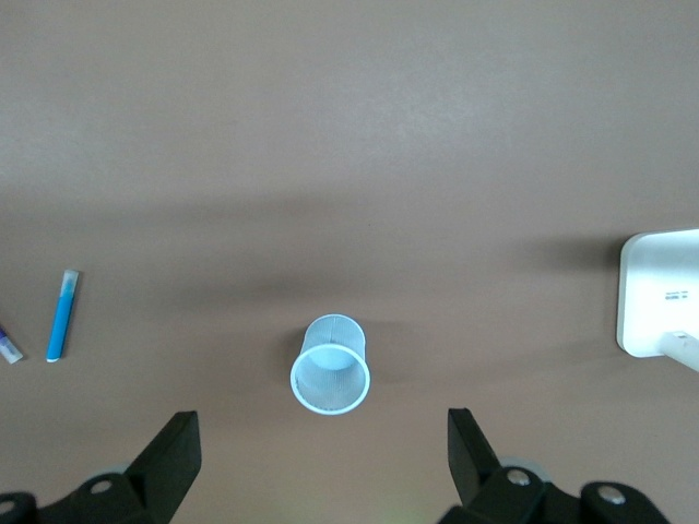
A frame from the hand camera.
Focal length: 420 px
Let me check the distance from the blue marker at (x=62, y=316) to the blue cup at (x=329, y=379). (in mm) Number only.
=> 357
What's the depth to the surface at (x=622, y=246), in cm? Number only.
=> 53.6
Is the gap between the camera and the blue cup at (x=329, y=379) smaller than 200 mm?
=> nope
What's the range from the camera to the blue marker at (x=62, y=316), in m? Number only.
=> 0.545
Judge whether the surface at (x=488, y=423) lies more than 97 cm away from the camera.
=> nope
